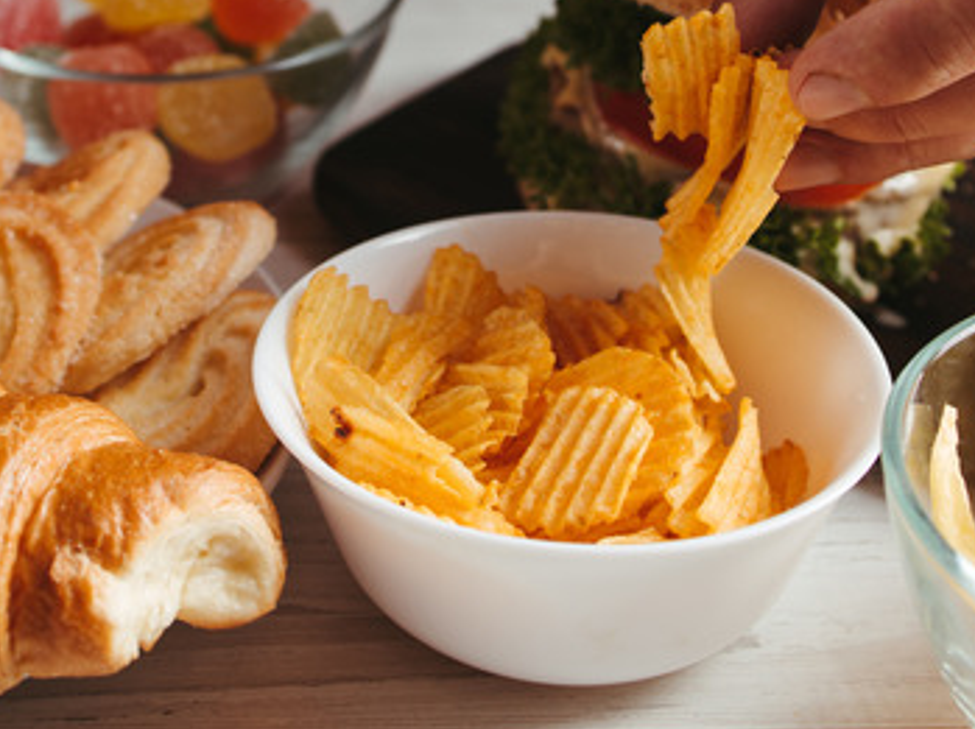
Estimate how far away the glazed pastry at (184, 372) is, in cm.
58.3
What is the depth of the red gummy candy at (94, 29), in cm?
76.1
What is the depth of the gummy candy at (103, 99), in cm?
69.9
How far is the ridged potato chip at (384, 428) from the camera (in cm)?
52.7
